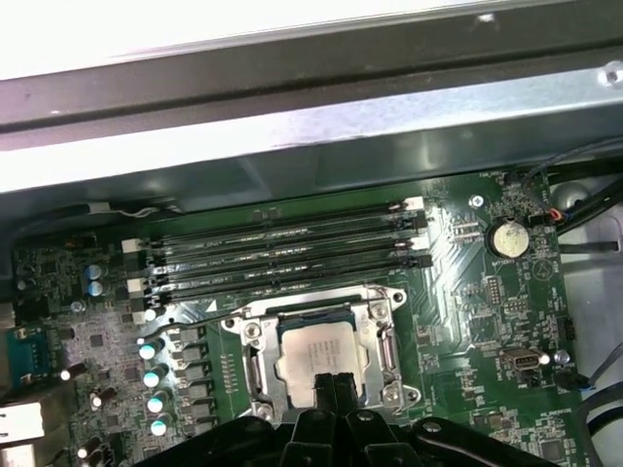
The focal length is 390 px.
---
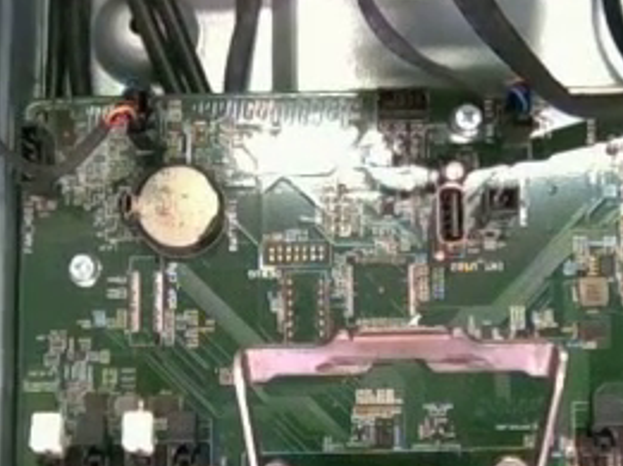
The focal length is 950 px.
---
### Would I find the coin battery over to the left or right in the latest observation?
left

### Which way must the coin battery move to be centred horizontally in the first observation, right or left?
left

